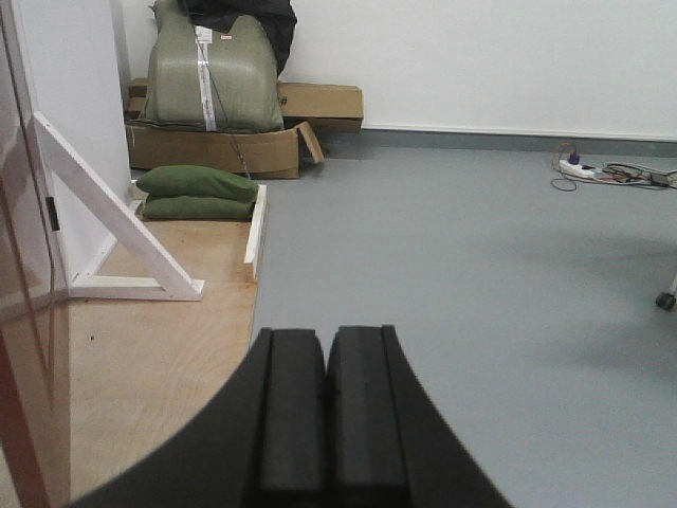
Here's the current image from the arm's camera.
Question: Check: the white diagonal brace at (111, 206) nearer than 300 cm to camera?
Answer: yes

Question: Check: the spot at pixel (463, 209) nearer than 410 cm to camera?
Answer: yes

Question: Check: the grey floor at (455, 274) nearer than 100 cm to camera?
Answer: no

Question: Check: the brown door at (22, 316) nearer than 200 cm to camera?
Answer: yes

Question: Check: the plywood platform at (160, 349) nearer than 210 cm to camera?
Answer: yes

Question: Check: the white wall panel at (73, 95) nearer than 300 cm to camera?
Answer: yes

